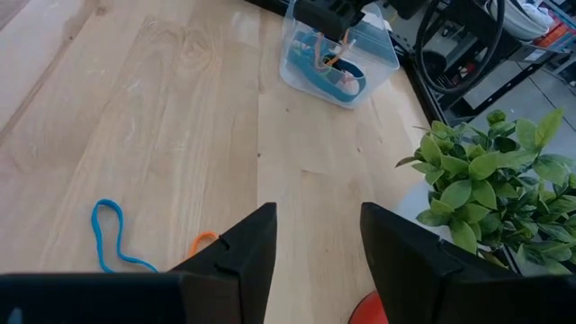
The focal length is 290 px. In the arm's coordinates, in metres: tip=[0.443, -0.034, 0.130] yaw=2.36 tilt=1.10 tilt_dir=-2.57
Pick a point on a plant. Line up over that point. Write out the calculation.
Plant: pixel (495, 167)
Where the gripper would land: (231, 301)
Gap right in the image: about 0.129 m
Gap up in the image: about 0.062 m
Image right, in the arm's axes = (cos(yaw), sin(yaw)) = (cos(2.36), sin(2.36)) = (-0.710, 0.704)
Image up, in the arm's axes = (-sin(yaw), cos(yaw)) = (-0.704, -0.710)
Move = gap right * image right + gap up * image up = 0.129 * (-0.710, 0.704) + 0.062 * (-0.704, -0.710) = (-0.135, 0.047) m
Goal = tip + move = (0.443, -0.034) + (-0.135, 0.047) = (0.308, 0.013) m
Distance to move = sqrt((-0.135)^2 + 0.047^2) = 0.143 m
Lined up already (within 0.02 m)? 0.143 >= 0.02, so no
